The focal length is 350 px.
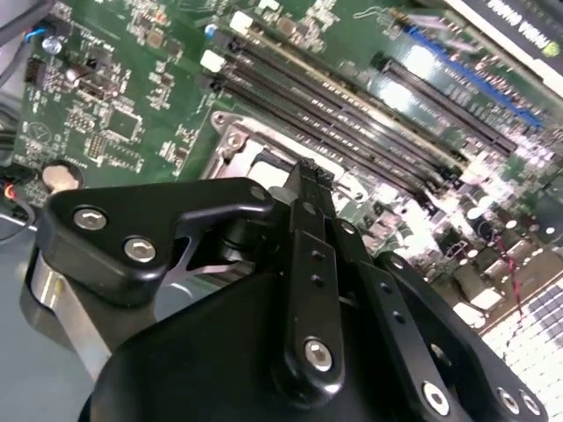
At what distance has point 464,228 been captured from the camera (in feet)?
0.744

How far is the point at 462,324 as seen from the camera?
0.097 meters

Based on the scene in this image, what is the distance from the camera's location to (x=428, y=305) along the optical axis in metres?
0.101

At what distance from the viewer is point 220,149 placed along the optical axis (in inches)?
7.61

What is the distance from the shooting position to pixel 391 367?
69 millimetres

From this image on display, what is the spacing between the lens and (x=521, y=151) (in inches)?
7.82

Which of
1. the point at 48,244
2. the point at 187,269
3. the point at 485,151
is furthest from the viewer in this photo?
the point at 485,151

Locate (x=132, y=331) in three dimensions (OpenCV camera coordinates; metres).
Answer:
(-0.029, 0.024, 0.067)

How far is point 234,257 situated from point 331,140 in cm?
10.8

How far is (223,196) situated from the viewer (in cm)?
10.2

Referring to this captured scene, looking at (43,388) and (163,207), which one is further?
(43,388)

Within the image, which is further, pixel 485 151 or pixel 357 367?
pixel 485 151

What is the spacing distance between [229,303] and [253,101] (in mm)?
132

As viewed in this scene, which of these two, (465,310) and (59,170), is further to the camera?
(465,310)

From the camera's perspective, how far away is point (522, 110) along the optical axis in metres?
0.178

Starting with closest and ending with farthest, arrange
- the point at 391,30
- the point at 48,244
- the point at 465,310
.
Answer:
the point at 48,244, the point at 391,30, the point at 465,310

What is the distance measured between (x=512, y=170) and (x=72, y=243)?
0.747 feet

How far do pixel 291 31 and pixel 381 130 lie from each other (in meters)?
0.070

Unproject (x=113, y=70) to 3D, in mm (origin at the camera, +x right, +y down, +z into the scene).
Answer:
(-85, -71, 177)

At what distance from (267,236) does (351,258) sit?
2.6 cm

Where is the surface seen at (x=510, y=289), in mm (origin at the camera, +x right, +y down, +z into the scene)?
(148, 52, 222)

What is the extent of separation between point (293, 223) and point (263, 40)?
0.324ft

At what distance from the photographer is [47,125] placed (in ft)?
0.629
